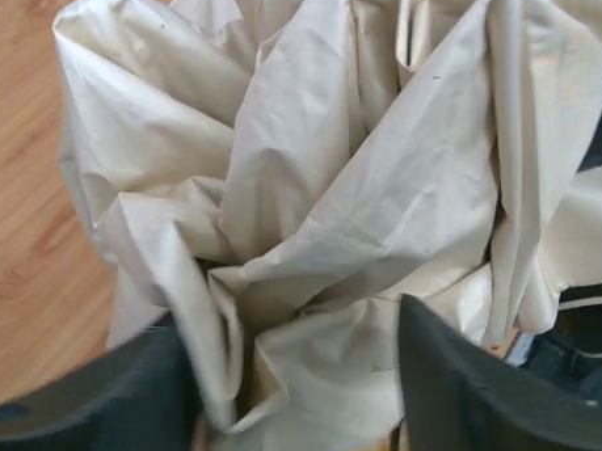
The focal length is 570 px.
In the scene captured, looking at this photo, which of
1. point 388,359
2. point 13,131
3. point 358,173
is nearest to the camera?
point 358,173

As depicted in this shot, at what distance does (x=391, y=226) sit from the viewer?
0.405ft

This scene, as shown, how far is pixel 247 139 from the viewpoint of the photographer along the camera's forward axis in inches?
4.97

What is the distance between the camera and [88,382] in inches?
3.45

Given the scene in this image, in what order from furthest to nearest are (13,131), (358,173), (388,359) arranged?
1. (13,131)
2. (388,359)
3. (358,173)

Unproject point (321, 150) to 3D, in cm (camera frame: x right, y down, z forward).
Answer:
(0.5, -1.7, 12.5)

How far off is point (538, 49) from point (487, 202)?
0.036 m

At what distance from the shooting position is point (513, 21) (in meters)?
0.119

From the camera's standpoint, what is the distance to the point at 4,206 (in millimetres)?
471

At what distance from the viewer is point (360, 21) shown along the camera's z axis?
131 millimetres

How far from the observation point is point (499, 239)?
14.4cm

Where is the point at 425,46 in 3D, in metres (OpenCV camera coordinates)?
(0.028, -0.040, 0.127)

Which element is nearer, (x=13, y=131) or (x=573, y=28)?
(x=573, y=28)

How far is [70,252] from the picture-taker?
0.463 metres

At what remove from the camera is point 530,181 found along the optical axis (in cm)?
13.4

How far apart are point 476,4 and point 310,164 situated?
49 millimetres

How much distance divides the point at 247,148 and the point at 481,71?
0.054 m

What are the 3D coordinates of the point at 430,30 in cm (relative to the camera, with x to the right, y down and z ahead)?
(2.9, -4.4, 12.8)

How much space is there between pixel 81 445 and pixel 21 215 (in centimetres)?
45.5

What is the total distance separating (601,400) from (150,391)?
48.3 cm

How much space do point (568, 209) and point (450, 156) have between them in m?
0.061

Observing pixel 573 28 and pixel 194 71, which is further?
pixel 194 71

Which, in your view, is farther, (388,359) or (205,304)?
(388,359)
